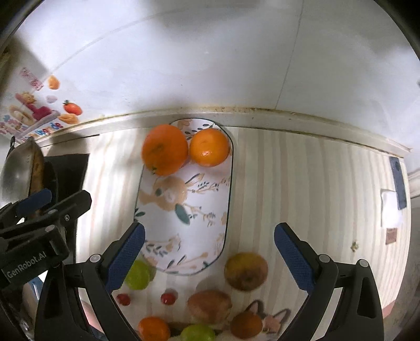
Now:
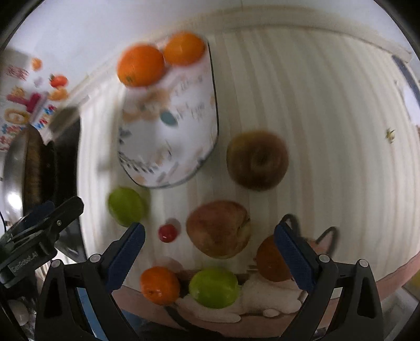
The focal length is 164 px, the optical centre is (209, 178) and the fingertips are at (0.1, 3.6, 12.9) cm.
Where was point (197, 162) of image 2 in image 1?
[202, 264]
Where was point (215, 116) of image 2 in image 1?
[224, 233]
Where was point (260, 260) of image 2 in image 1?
[234, 326]
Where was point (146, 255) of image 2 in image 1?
[144, 307]
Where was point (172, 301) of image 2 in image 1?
out of view
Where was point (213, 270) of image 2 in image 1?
[199, 326]
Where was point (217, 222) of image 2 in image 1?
[211, 308]
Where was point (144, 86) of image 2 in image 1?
[164, 173]
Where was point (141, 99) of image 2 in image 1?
[157, 181]
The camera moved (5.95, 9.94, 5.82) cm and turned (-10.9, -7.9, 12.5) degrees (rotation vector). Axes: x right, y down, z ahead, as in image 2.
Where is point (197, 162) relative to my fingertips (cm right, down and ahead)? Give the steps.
In image 1: (202, 264)
Lens distortion: too large to triangulate
Depth: about 18.6 cm
Right of the camera = (x - centre x) * depth / focal length = (197 - 209) * 18.6 / 164 = -1.4 cm
Down from the camera = (y - centre y) * depth / focal length = (162 - 178) * 18.6 / 164 = -1.8 cm
Offset = (right, down, depth) - fingertips = (-1.4, -1.8, 18.6) - (0.1, 3.6, 12.9) = (-1.5, -5.4, 5.7) cm
If I closed now, would that point be between the fingertips? no
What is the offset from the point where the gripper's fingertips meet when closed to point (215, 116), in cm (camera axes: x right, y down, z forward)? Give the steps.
In image 1: (224, 233)
Lens distortion: too large to triangulate
Depth: about 17.8 cm
Right of the camera: about 0.7 cm
Down from the camera: about -7.1 cm
Offset = (right, down, depth) - fingertips = (0.7, -7.1, 17.8) - (0.1, 3.6, 12.9) = (0.6, -10.7, 4.9) cm
If I closed now, would that point be between the fingertips? no
